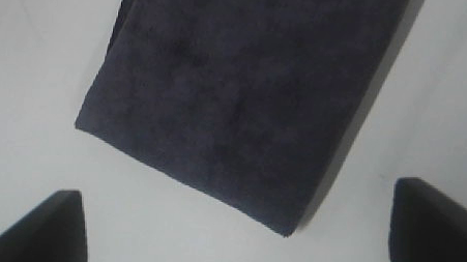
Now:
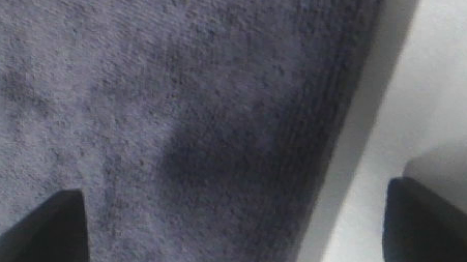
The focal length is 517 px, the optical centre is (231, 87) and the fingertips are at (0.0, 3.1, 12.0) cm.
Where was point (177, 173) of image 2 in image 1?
[288, 91]
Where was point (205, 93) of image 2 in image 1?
[312, 53]
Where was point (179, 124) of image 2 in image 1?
[294, 67]
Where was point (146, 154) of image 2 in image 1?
[269, 83]
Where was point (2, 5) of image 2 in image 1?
[186, 4]
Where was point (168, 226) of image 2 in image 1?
[276, 120]
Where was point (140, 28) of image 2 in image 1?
[279, 21]
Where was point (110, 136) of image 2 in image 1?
[245, 75]
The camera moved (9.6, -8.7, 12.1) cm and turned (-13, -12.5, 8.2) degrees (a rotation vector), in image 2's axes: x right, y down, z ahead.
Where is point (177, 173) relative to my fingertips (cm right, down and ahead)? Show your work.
Same point in image 1: (288, 91)
Lens distortion: small
With the camera's turn undone = (288, 91) rotated by (13, 12.5, -8.2) degrees = (401, -49)
Disparity in x = 401 - 177 = 224 px
Pixels from centre = 401 - 231 = 170 px
Depth = (focal length · move right - pixels from centre · move ahead) / disparity = (517 · 9.6 - 170 · 12.1) / 224 = (4963.2 - 2057) / 224 = 2906.2 / 224 = 13.0 cm
Right of the camera = (x - centre x) · depth / focal length = (177 - 231) · 13.0 / 517 = -1.4 cm
Down from the camera = (y - centre y) · depth / focal length = (173 - 87) · 13.0 / 517 = 2.2 cm
Offset = (right, down, depth) - fingertips = (-1.4, 2.2, 13.0) - (0.0, 3.1, 12.0) = (-1.4, -0.9, 1.0) cm
Would the fingertips close on that exact spot? maybe
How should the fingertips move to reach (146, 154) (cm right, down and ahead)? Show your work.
Same point in image 1: (269, 83)
Lens distortion: small
With the camera's turn undone = (269, 83) rotated by (13, 12.5, -8.2) degrees = (379, -54)
Disparity in x = 379 - 146 = 233 px
Pixels from centre = 379 - 231 = 148 px
Depth = (focal length · move right - pixels from centre · move ahead) / disparity = (517 · 9.6 - 148 · 12.1) / 233 = (4963.2 - 1790.8) / 233 = 3172.4 / 233 = 13.6 cm
Right of the camera = (x - centre x) · depth / focal length = (146 - 231) · 13.6 / 517 = -2.2 cm
Down from the camera = (y - centre y) · depth / focal length = (154 - 87) · 13.6 / 517 = 1.8 cm
Offset = (right, down, depth) - fingertips = (-2.2, 1.8, 13.6) - (0.0, 3.1, 12.0) = (-2.2, -1.3, 1.6) cm
Would the fingertips close on that exact spot? no
